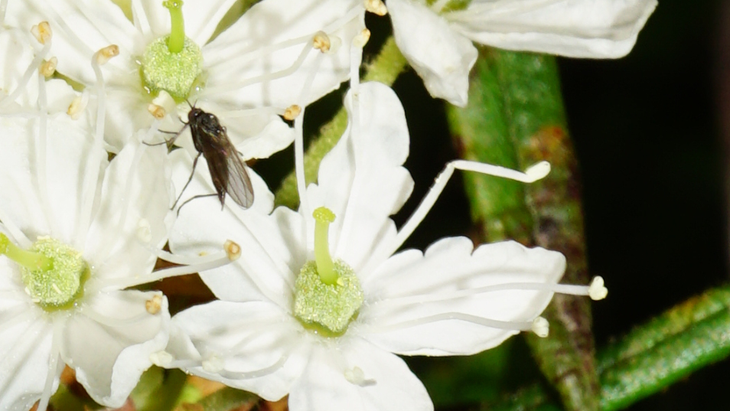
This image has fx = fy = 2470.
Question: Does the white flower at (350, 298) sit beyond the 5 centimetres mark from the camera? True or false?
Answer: true

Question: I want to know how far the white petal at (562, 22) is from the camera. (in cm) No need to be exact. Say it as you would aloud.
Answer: nine centimetres

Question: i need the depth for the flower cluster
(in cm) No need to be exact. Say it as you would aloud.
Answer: eight centimetres

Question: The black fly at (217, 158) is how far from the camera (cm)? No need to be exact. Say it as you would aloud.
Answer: eight centimetres

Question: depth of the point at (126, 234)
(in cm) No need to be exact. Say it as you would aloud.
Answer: eight centimetres

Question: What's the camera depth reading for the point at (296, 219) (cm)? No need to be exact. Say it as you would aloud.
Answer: eight centimetres

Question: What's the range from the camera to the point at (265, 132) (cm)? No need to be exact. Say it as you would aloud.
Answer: eight centimetres

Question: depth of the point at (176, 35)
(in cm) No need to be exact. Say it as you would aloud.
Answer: eight centimetres

